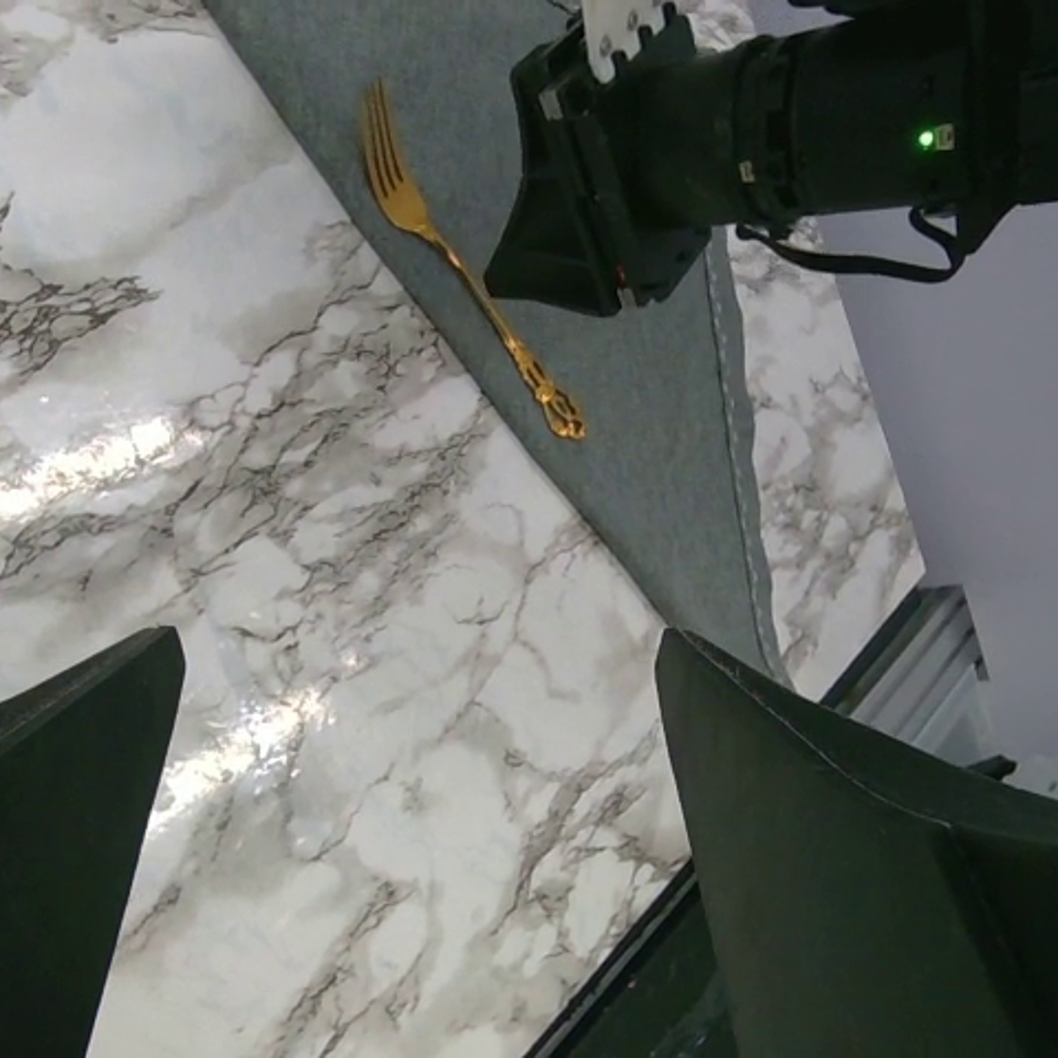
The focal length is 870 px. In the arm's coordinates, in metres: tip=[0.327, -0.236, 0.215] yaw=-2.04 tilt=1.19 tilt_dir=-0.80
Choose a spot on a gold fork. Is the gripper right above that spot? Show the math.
Gold fork: pixel (395, 188)
Going straight down, the gripper lands at: (85, 680)
Offset right in the picture ~ 0.119 m
Offset up in the picture ~ 0.231 m
Picture right, in the arm's axes = (cos(yaw), sin(yaw)) = (cos(-2.04), sin(-2.04)) = (-0.452, -0.892)
Picture up, in the arm's axes = (-sin(yaw), cos(yaw)) = (0.892, -0.452)
Move = offset right * picture right + offset up * picture up = 0.119 * (-0.452, -0.892) + 0.231 * (0.892, -0.452) = (0.152, -0.211) m
New position = tip + move = (0.327, -0.236) + (0.152, -0.211) = (0.479, -0.447) m
Distance to move = sqrt(0.152**2 + (-0.211)**2) = 0.260 m
Lined up (within 0.02 m)? 0.260 >= 0.02, so no
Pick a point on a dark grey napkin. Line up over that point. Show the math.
Dark grey napkin: pixel (660, 479)
Going straight down, the gripper lands at: (85, 680)
Offset right in the picture ~ 0.317 m
Offset up in the picture ~ 0.123 m
Picture right, in the arm's axes = (cos(yaw), sin(yaw)) = (cos(-2.04), sin(-2.04)) = (-0.452, -0.892)
Picture up, in the arm's axes = (-sin(yaw), cos(yaw)) = (0.892, -0.452)
Move = offset right * picture right + offset up * picture up = 0.317 * (-0.452, -0.892) + 0.123 * (0.892, -0.452) = (-0.034, -0.338) m
New position = tip + move = (0.327, -0.236) + (-0.034, -0.338) = (0.293, -0.574) m
Distance to move = sqrt((-0.034)**2 + (-0.338)**2) = 0.340 m
Lined up to begin with (within 0.02 m)? 0.340 >= 0.02, so no
